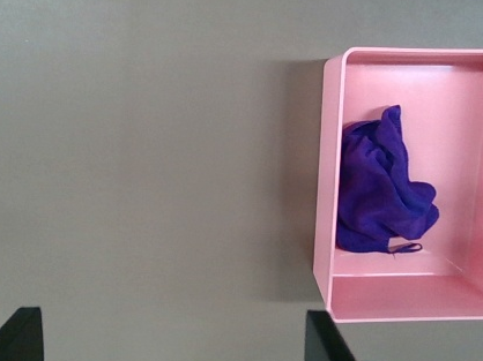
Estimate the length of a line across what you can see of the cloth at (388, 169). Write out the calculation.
Real span ≈ 19.9 cm
Edge pixels: (388, 107), (388, 252)
Span in pixels = 252 - 107 = 145 px
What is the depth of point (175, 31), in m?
0.558
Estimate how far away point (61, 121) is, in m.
0.575
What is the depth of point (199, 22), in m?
0.557
